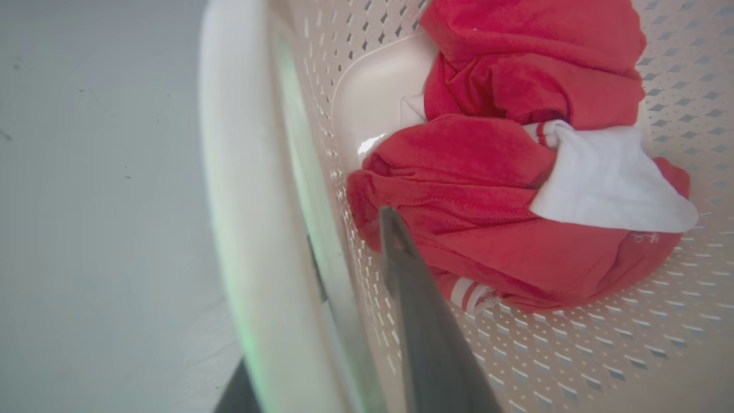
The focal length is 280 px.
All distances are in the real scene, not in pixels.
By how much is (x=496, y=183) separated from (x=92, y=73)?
0.303 m

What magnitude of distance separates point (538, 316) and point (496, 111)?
0.138 meters

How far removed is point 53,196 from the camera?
207 millimetres

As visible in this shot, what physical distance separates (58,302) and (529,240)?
354mm

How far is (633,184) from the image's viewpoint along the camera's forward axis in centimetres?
16.7

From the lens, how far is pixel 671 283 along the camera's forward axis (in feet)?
0.563

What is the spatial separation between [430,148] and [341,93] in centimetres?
8.0

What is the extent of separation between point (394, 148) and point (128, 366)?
0.910 ft

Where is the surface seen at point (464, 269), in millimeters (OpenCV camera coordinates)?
(61, 45, 173)

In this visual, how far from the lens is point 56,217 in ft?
0.683

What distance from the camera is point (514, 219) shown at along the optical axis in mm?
167

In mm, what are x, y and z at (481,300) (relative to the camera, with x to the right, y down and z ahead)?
(77, 70, 187)

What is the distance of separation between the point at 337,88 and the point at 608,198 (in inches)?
7.44

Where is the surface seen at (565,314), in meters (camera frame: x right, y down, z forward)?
(0.130, 0.077, 0.178)

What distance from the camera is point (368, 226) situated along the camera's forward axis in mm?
180

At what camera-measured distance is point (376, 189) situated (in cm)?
18.3

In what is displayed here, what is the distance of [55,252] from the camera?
209 mm

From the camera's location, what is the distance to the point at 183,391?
22.6 centimetres
